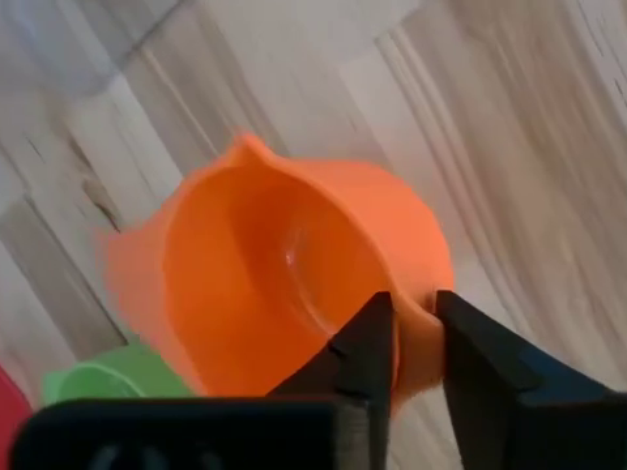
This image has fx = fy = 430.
The forward offset of the orange cup from the gripper's fingertips along the gripper's axis is 53 mm.
With respect to the fingers, the orange cup is located on the left.
